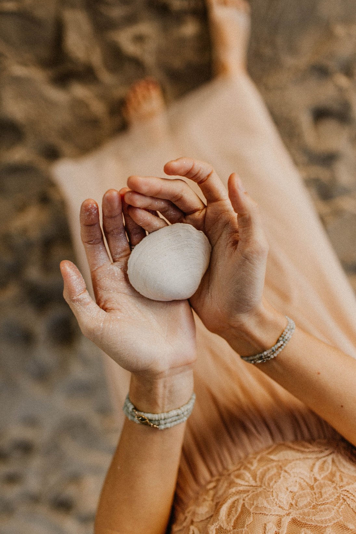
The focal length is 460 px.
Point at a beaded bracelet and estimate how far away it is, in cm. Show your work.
Position in the image: (159, 417)
Edges: (126, 415), (190, 414)
Apparent size = sqrt((190 - 126)^2 + (415 - 414)^2) = 64 px
Physical size ≈ 5.9 cm
Depth = focal length * physical size / apparent size = 460 * 5.9 / 64 = 42.4 cm
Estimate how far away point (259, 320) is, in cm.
40.2
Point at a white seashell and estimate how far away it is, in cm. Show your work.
Position in the image: (169, 262)
Edges: (134, 287), (205, 236)
Apparent size = sqrt((205 - 134)^2 + (287 - 236)^2) = 87 px
Physical size ≈ 7.3 cm
Depth = focal length * physical size / apparent size = 460 * 7.3 / 87 = 38.6 cm
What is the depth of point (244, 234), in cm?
35.4
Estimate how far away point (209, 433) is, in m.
0.471
